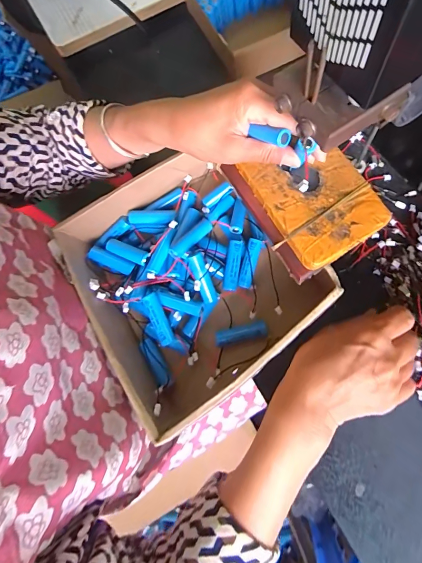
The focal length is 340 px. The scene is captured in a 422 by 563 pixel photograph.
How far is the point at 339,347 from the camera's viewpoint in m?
0.28

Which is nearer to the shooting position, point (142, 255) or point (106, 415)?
point (106, 415)

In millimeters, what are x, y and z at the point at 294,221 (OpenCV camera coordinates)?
(68, -52, 262)

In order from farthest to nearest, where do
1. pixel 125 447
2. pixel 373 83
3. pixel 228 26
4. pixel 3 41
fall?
pixel 3 41 → pixel 228 26 → pixel 125 447 → pixel 373 83

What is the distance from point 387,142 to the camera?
34.4 cm

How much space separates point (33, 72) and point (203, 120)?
625mm

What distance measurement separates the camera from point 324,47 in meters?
0.14

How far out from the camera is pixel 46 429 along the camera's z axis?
24.0cm

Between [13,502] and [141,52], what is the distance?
0.47 m

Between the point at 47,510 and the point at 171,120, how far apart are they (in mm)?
240

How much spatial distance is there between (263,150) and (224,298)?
0.514 feet

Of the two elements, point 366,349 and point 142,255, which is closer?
point 366,349

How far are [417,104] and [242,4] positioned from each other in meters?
0.31

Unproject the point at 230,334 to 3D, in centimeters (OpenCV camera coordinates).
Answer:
(2.2, 4.2, 34.2)

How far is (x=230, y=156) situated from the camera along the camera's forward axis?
24.4 centimetres

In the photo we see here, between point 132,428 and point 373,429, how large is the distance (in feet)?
0.68

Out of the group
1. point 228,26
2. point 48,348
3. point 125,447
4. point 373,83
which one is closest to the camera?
point 373,83

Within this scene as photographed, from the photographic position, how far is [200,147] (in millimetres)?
242

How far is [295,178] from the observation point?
266 millimetres

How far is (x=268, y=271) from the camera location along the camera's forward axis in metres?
0.35

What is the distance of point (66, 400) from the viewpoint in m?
0.27

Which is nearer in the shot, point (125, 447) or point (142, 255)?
point (125, 447)

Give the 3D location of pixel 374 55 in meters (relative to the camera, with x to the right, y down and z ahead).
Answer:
(0.071, -0.098, 0.121)
